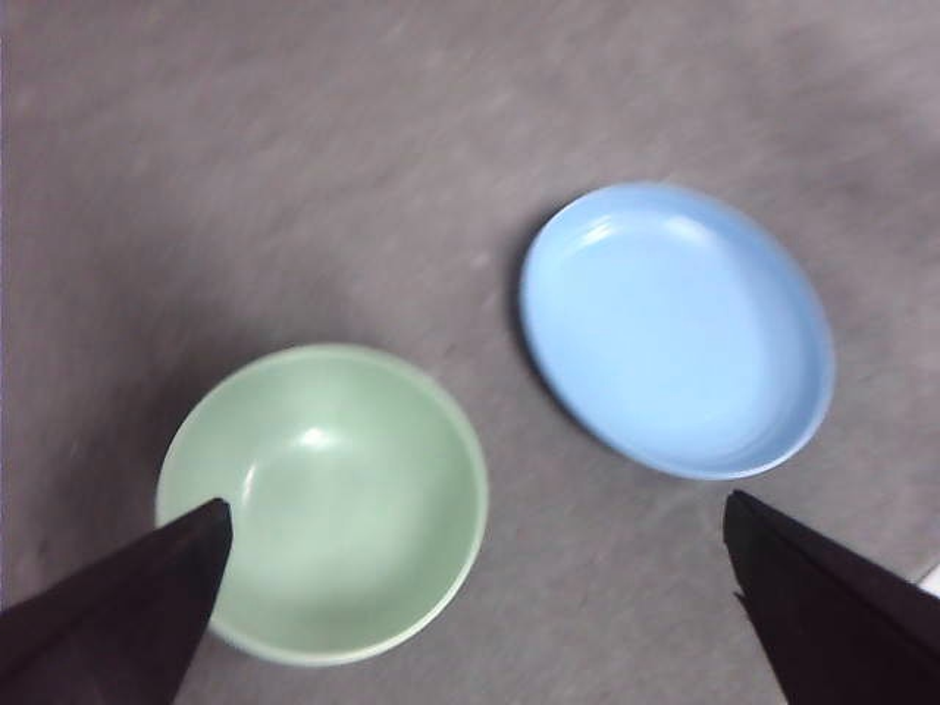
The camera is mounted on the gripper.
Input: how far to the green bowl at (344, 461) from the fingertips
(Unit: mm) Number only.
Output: 243
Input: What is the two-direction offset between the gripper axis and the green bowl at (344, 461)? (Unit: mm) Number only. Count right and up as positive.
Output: [-73, -107]
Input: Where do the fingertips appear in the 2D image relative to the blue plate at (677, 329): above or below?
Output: below
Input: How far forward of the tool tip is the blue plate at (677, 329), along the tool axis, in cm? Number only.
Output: 30.4
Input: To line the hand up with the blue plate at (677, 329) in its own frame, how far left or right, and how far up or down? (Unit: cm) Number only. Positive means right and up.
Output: [12.6, -6.5]
